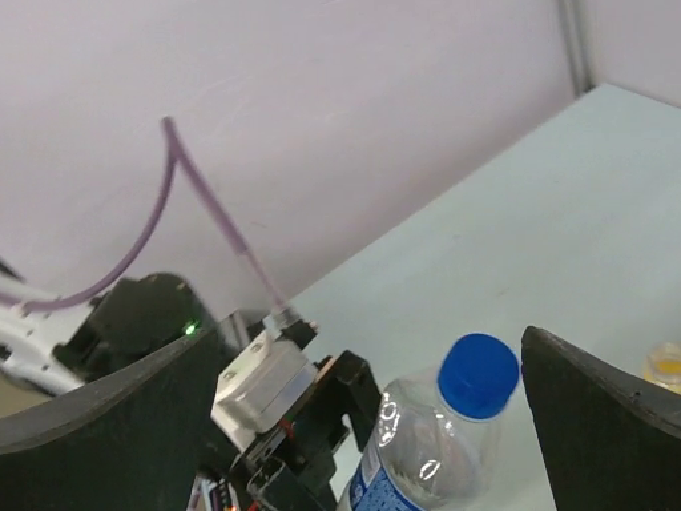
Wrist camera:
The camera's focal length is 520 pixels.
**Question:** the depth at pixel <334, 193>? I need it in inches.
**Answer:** Approx. 34.0 in

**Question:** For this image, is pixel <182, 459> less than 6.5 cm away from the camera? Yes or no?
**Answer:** No

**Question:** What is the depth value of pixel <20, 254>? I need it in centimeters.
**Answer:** Approx. 74.5 cm

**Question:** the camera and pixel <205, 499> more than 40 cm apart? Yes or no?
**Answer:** Yes

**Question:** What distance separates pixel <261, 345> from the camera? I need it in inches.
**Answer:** Approx. 10.6 in

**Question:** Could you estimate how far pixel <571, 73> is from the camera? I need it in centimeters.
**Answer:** Approx. 89.9 cm

